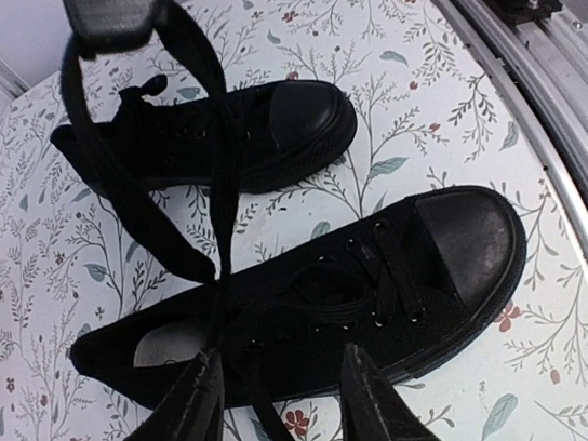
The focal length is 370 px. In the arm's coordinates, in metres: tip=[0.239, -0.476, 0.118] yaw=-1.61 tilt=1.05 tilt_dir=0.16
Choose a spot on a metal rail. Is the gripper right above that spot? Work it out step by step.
Metal rail: pixel (544, 64)
Going straight down, the gripper lands at: (336, 372)
Offset right in the image: about 0.186 m
Offset up in the image: about 0.198 m
Image right, in the arm's axes = (cos(yaw), sin(yaw)) = (cos(-1.61), sin(-1.61)) = (-0.039, -0.999)
Image up, in the arm's axes = (-sin(yaw), cos(yaw)) = (0.999, -0.039)
Move = offset right * image right + offset up * image up = 0.186 * (-0.039, -0.999) + 0.198 * (0.999, -0.039) = (0.191, -0.194) m
Goal = tip + move = (0.239, -0.476) + (0.191, -0.194) = (0.430, -0.670) m
Distance to move = sqrt(0.191^2 + (-0.194)^2) = 0.272 m
Lined up (within 0.02 m)? 0.272 >= 0.02, so no
